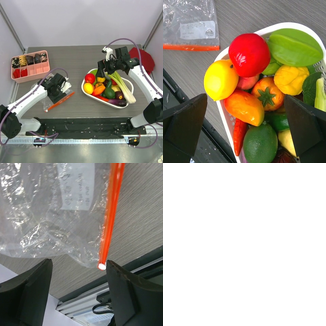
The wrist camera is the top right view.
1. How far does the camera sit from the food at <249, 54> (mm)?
214 millimeters
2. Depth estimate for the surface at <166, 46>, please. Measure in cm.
42.9 centimeters
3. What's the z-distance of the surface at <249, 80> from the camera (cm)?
29.2 centimeters
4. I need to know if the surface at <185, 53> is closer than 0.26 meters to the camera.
No
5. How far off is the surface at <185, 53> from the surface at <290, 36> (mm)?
347 millimeters
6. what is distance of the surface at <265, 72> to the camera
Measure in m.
0.291 meters
